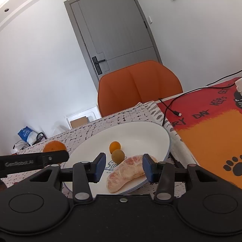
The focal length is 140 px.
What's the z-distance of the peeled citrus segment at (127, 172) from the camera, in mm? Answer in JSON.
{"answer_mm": 204}
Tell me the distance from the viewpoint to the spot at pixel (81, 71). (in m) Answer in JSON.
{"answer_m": 1.605}
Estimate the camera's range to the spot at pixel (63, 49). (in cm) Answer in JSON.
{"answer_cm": 148.1}
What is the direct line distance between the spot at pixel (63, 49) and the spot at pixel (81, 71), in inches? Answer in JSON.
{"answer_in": 15.8}
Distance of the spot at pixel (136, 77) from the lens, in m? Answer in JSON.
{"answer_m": 0.787}
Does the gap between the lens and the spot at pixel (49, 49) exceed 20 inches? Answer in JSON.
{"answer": true}
